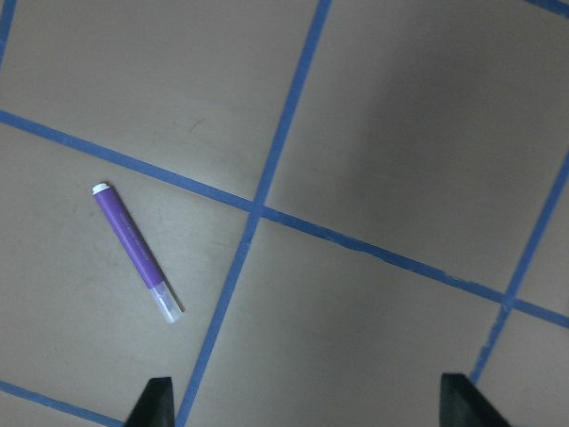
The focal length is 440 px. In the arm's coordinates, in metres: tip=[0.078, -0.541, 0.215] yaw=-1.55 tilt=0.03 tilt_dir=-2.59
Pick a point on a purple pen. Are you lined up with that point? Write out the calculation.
Purple pen: at (109, 202)
Going straight down, the gripper lands at: (282, 257)
Offset right in the picture ≈ -0.145 m
Offset up in the picture ≈ 0.053 m
Picture right, in the arm's axes = (cos(yaw), sin(yaw)) = (cos(-1.55), sin(-1.55)) = (0.021, -1.000)
Picture up, in the arm's axes = (-sin(yaw), cos(yaw)) = (1.000, 0.021)
Move = offset right × picture right + offset up × picture up = -0.145 × (0.021, -1.000) + 0.053 × (1.000, 0.021) = (0.050, 0.146) m
Target = tip + move = (0.078, -0.541) + (0.050, 0.146) = (0.128, -0.395) m
Distance to move = √(0.050² + 0.146²) = 0.154 m
Lined up (within 0.02 m)? 0.154 ≥ 0.02, so no
